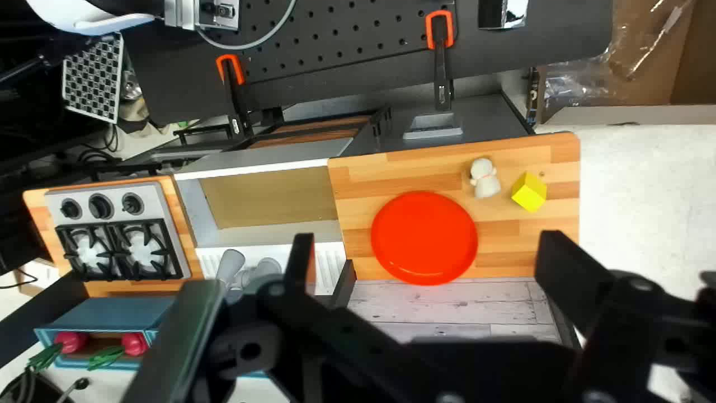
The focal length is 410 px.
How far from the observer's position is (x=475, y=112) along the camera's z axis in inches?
35.27

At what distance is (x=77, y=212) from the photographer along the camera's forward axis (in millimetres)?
933

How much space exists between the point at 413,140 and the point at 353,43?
11.10 inches

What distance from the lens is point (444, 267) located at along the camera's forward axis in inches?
28.80

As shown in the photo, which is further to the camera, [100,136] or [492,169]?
[100,136]

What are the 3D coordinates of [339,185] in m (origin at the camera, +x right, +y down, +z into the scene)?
(-0.034, -0.031, 0.737)

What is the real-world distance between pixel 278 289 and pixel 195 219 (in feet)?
2.83

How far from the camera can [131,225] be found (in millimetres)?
905

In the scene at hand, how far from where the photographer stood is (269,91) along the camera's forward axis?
55.6 cm

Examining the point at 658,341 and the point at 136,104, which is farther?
the point at 136,104

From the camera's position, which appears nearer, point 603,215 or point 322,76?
point 322,76

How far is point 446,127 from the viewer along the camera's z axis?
773mm

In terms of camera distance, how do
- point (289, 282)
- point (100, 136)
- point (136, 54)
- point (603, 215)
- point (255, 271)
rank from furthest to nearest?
point (100, 136), point (603, 215), point (255, 271), point (136, 54), point (289, 282)

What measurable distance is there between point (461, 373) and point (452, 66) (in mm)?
456

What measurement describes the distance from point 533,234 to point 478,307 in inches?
6.01

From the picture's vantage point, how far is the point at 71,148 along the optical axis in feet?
5.03

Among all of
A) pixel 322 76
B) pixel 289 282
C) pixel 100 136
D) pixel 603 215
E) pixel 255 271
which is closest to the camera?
pixel 289 282

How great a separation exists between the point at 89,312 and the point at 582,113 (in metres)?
1.15

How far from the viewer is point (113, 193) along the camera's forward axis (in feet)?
2.90

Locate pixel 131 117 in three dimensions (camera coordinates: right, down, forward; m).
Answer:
(-0.754, -0.283, 1.365)

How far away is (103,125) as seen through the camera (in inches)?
59.21

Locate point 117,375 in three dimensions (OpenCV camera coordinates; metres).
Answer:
(-0.560, 0.402, 0.956)

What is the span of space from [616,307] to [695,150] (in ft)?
4.04
